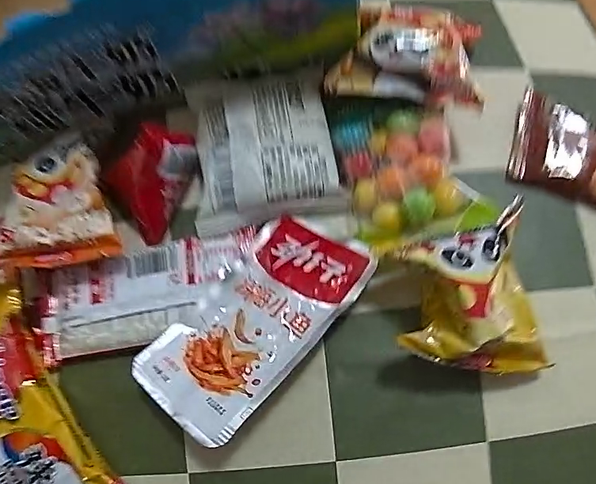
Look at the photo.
Query: Assess if the cardboard box at 121,38 is at a larger distance from the camera than the point at 236,101.
Options: Yes | No
Result: No
Query: Assess if the point at 100,274 is at a larger distance from the camera than the point at 500,266.
Options: Yes | No
Result: Yes
Query: Assess if the point at 215,191 is at a larger distance from the camera than the point at 342,460.
Options: No | Yes
Result: Yes
Query: Estimate how far from the lens the white pouch at 248,330 is.
Options: 43 centimetres | 12 centimetres | 80 centimetres | 23 centimetres
Result: 23 centimetres
Query: Please tell me the depth of the point at 502,267 as seen from the camera.
Options: 23 centimetres | 32 centimetres
Result: 23 centimetres
